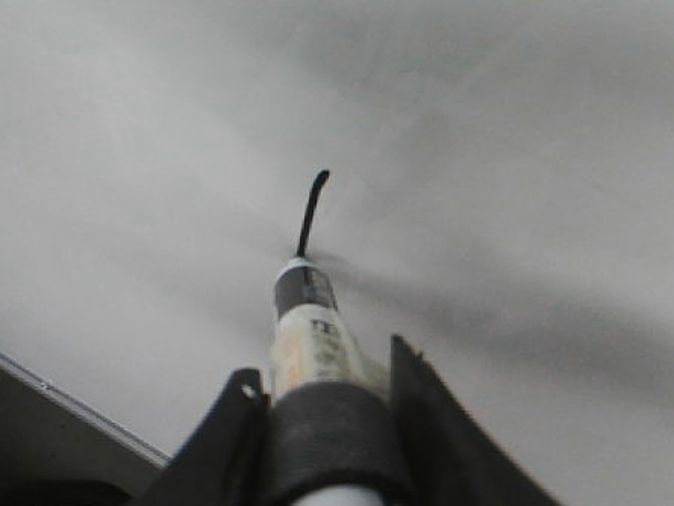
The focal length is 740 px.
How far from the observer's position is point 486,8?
0.465ft

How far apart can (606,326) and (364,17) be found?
0.308 feet

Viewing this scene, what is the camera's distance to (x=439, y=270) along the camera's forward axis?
0.653 feet

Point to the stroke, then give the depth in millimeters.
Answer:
(315, 191), 200 millimeters

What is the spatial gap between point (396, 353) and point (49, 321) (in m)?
0.235

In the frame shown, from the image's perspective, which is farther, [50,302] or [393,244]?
[50,302]

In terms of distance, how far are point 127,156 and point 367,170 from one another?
0.084 meters

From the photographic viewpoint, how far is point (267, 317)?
0.814 feet

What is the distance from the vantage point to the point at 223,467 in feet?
0.270

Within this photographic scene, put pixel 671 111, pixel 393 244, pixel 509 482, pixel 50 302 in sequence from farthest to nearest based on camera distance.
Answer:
pixel 50 302 → pixel 393 244 → pixel 671 111 → pixel 509 482

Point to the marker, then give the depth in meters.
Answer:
(309,343), 0.122 meters

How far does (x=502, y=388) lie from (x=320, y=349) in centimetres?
11.5

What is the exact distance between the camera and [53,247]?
275mm

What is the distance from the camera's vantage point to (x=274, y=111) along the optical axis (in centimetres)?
18.7

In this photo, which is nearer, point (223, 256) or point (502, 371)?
point (502, 371)

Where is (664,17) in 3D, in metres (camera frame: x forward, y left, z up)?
(0.129, -0.056, 0.041)

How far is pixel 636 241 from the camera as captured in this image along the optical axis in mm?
163

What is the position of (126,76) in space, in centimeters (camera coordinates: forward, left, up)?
(20.5, 5.8, 4.9)

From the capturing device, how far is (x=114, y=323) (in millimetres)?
289
